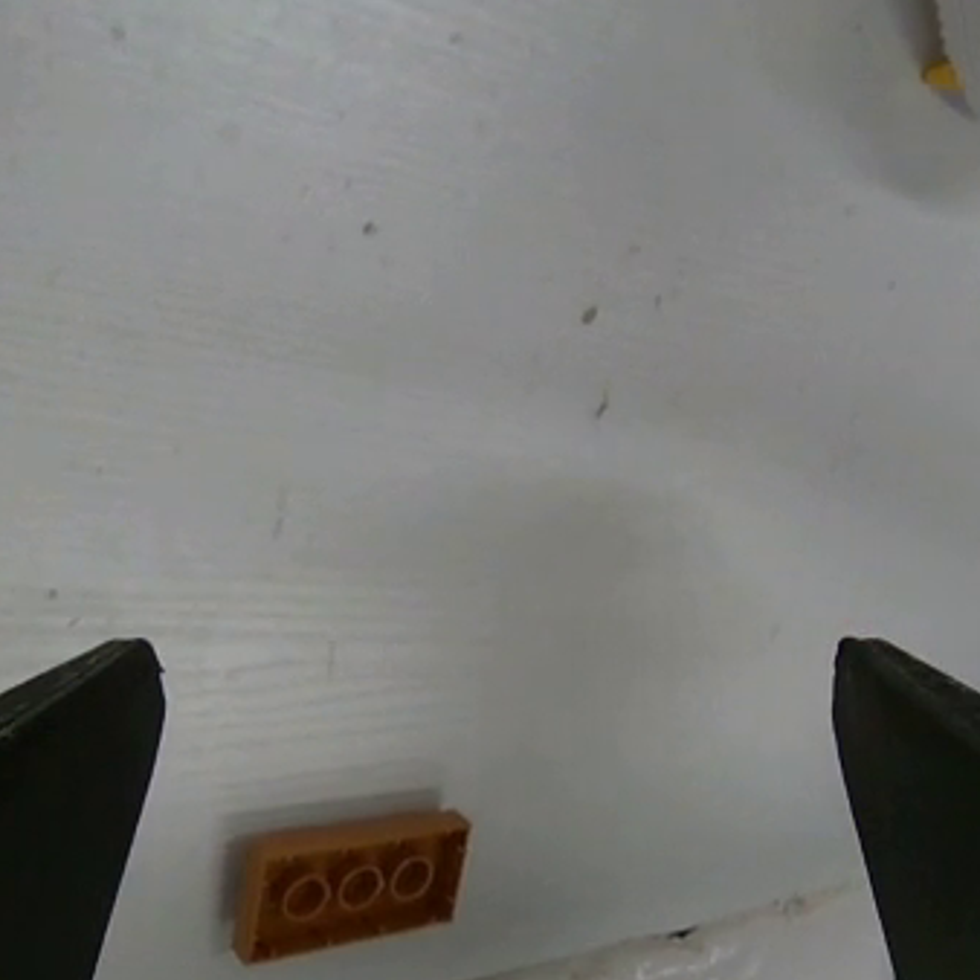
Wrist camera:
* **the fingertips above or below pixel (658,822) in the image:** above
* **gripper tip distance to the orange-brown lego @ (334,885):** 0.173 m
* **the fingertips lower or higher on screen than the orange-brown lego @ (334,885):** higher
